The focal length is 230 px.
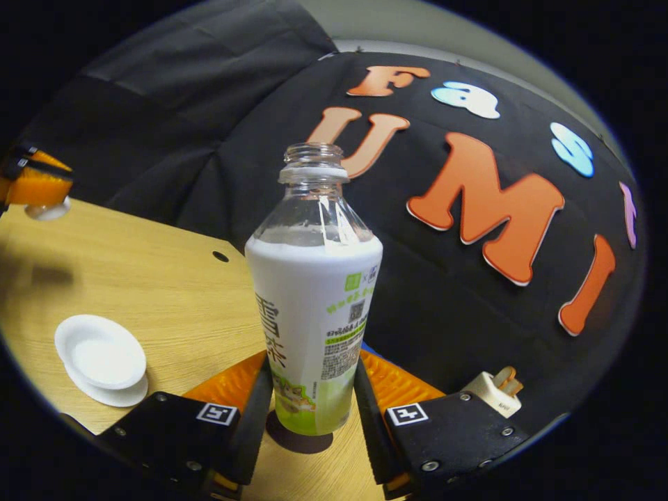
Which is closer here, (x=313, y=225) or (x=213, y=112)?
(x=313, y=225)

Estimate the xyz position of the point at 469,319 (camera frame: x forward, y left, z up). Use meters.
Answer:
(0.395, -0.296, -0.164)

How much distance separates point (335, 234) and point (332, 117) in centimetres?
68.6

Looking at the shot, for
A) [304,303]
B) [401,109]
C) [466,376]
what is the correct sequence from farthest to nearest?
1. [401,109]
2. [466,376]
3. [304,303]

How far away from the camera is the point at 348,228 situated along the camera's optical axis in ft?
0.28

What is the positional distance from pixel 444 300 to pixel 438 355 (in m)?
0.14

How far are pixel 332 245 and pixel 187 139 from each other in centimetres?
86.6

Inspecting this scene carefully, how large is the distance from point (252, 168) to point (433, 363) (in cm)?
77.9

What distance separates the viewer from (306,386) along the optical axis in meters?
0.09

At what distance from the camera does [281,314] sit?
8.2cm

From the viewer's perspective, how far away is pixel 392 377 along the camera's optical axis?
0.10 metres

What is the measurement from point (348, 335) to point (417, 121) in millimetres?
669

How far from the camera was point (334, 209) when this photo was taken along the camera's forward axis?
0.09 m

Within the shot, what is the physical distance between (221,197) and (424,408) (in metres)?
0.75

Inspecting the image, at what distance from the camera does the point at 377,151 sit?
1.750 feet

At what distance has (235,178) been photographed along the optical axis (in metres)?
0.63

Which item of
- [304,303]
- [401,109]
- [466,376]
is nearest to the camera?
[304,303]

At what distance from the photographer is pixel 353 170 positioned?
547 mm

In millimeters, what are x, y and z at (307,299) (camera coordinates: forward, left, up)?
(77, 9, -20)

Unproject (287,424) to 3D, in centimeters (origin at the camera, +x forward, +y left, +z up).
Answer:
(10.9, 2.9, -13.9)

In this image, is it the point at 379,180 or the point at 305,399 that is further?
the point at 379,180

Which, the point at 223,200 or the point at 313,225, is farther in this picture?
the point at 223,200

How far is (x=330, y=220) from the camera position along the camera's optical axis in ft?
0.27
